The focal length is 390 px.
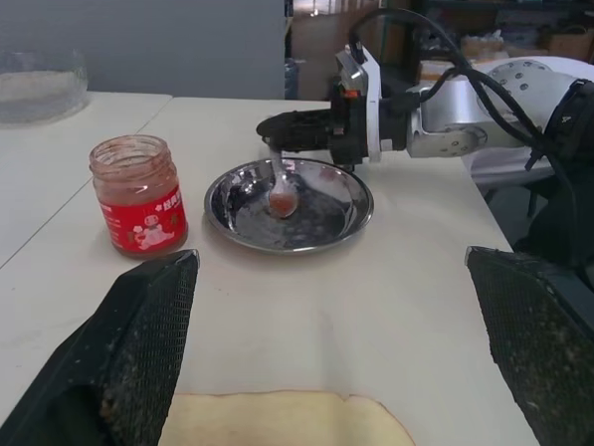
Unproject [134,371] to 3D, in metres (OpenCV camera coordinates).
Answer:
(-0.026, 0.024, 0.064)

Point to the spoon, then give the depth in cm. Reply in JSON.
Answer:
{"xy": [281, 187], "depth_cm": 36.4}

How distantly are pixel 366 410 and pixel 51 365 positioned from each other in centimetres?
16.8

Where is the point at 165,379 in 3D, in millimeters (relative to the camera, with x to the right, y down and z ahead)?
(-26, 31, 77)

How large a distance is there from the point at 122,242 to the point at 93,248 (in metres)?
0.045

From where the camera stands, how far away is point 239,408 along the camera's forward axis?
0.193 meters

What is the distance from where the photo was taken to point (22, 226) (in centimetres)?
33.6

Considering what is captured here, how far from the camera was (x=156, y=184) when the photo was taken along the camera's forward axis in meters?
0.271

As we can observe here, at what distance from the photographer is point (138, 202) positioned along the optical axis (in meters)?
0.270

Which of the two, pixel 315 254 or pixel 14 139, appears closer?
pixel 315 254

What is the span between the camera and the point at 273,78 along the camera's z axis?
0.688 metres

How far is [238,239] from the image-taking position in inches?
11.39

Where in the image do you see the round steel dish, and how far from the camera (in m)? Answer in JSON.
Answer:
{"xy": [232, 213], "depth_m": 0.336}

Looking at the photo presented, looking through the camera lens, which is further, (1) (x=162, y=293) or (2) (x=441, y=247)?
(2) (x=441, y=247)

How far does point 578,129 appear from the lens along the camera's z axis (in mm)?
273

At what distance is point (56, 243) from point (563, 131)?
1.315 feet

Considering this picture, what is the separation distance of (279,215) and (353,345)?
143 millimetres

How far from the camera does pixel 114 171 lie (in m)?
0.260

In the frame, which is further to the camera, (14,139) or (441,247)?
(14,139)
